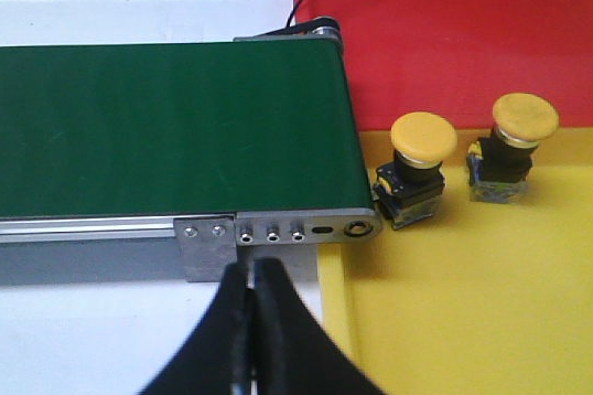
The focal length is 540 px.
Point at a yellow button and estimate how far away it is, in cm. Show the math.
Pixel: (424, 137)
Edge pixels: (391, 136), (456, 136)
Span in the image = 456 - 391 = 65 px
Actual span ≈ 3.7 cm
Depth = focal length · actual span / span in the image = 540 · 3.7 / 65 = 30.7 cm
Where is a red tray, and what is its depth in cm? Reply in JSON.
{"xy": [454, 24], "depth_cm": 51.1}
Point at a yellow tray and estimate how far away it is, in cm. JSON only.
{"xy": [471, 310], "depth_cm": 32.6}
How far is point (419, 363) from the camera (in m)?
0.31
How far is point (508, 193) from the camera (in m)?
0.37
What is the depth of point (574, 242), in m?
0.35
